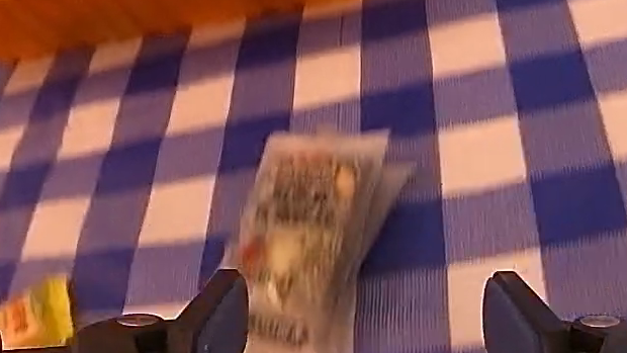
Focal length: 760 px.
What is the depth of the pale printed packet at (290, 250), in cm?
23.3
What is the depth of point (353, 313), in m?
0.22
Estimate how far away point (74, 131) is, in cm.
32.2
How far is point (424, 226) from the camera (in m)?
0.23
